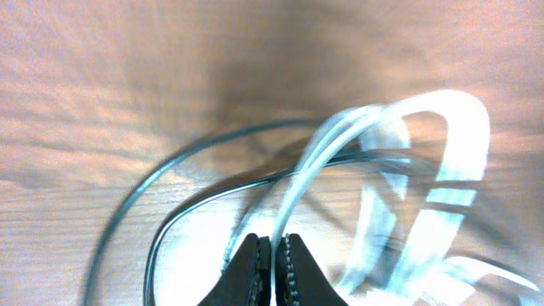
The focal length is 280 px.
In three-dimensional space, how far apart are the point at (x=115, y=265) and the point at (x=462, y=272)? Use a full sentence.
In the real scene, the point at (x=115, y=265) and the point at (x=462, y=272) are separated by 21.2 centimeters, point to point.
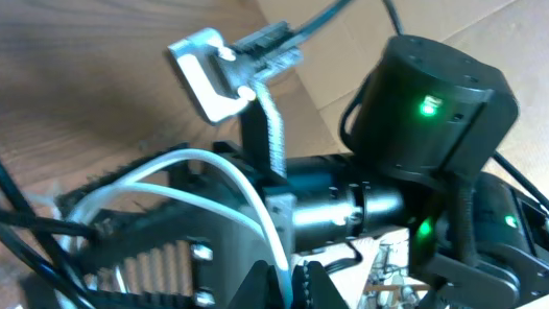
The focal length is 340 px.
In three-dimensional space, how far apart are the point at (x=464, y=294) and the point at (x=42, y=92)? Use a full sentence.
In the real scene, the point at (x=464, y=294) and the point at (x=42, y=92) are separated by 44.9 centimeters, point to point.
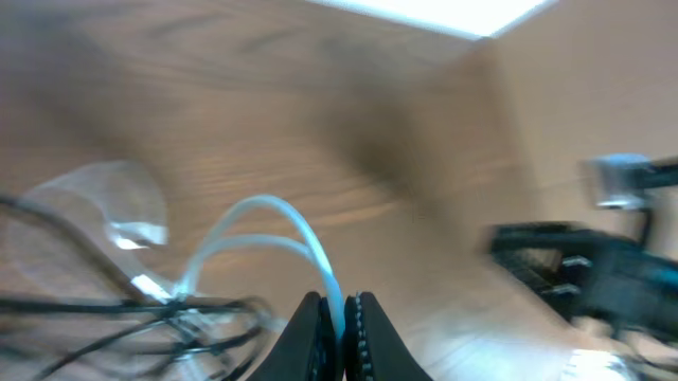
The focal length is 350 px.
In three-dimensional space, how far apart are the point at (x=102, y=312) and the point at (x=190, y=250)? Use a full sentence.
In the real scene, the point at (x=102, y=312) and the point at (x=190, y=250) are separated by 8.4 centimeters, point to point.
